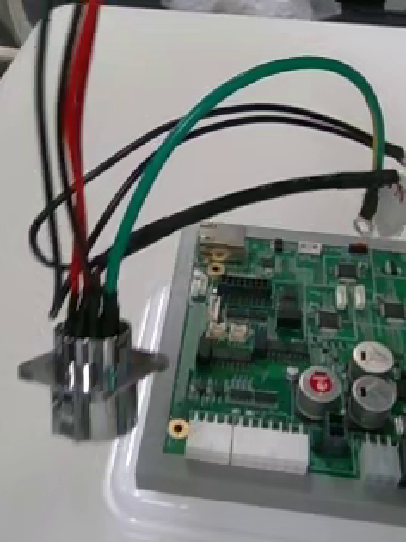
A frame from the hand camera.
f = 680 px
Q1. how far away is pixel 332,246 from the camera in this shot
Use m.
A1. 0.380 meters.

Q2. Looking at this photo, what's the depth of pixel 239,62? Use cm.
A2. 83.6 centimeters.

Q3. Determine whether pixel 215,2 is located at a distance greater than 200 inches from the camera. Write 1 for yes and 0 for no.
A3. 0

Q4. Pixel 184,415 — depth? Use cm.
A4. 30.4 centimeters.

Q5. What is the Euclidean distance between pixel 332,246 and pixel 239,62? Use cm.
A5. 52.0 centimeters.

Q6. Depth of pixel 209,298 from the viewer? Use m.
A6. 0.354 meters.

